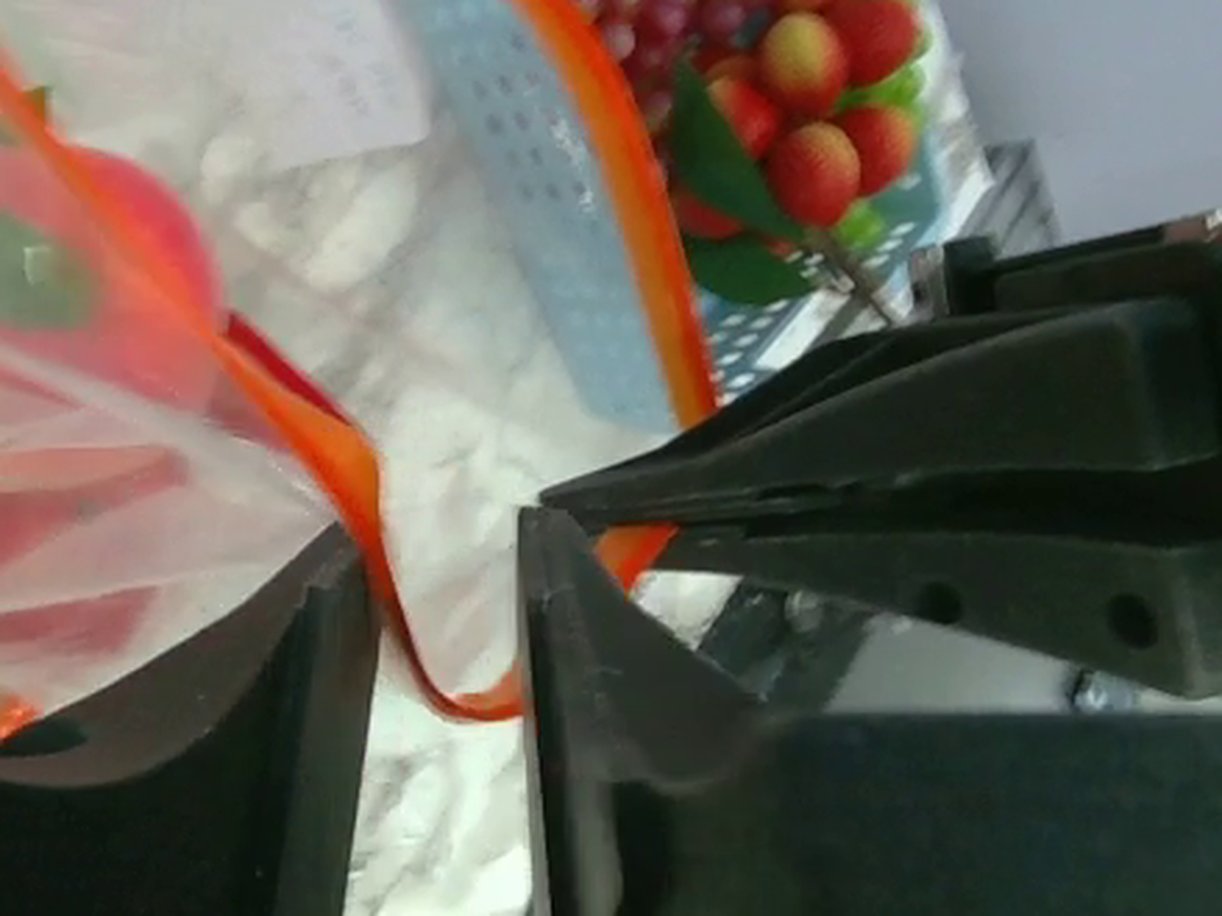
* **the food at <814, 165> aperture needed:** 3.6 cm
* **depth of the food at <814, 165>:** 42.7 cm
